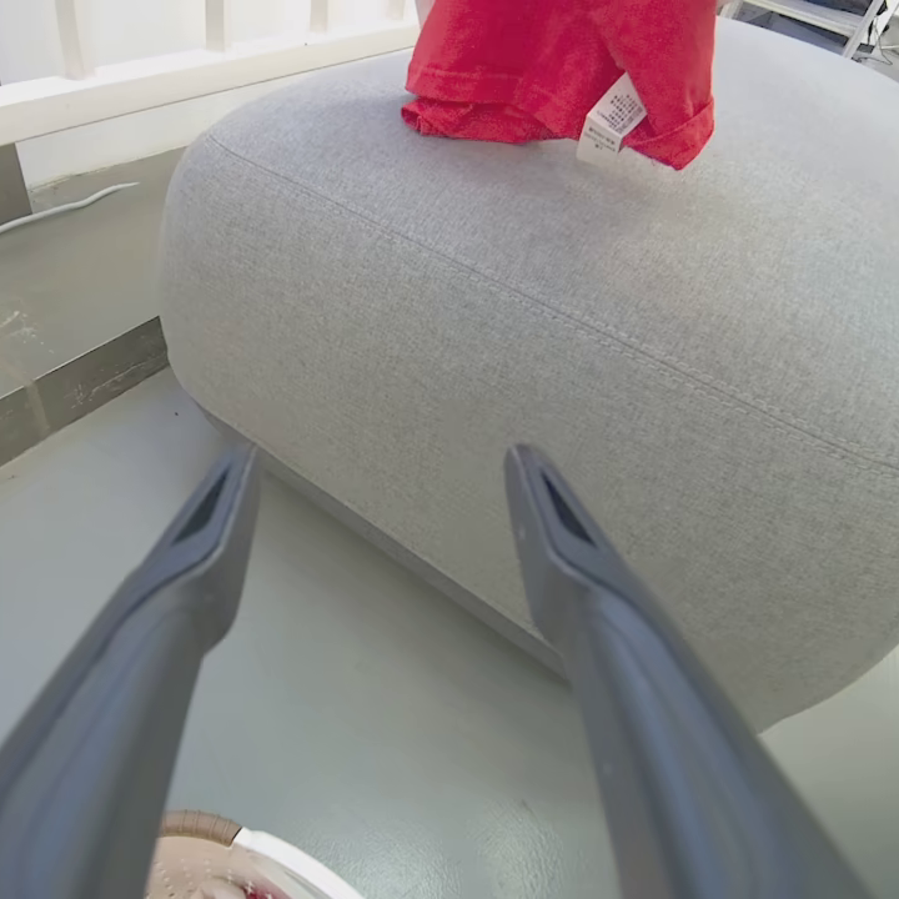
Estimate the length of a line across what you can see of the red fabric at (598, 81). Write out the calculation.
Physical span ~ 16.3 cm
Edge pixels: (408, 77), (709, 84)
Span in pixels = sqrt((709 - 408)**2 + (84 - 77)**2) = 301 px
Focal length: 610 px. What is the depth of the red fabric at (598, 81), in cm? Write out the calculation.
Distance = focal length * physical span / span in pixels = 610 * 16.3 / 301 = 33.0 cm
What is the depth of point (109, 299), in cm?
66.7
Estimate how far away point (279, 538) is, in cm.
56.7
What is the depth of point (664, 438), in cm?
30.9
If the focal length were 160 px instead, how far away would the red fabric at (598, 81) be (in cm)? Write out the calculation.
Distance = focal length * physical span / span in pixels = 160 * 16.3 / 301 = 8.7 cm
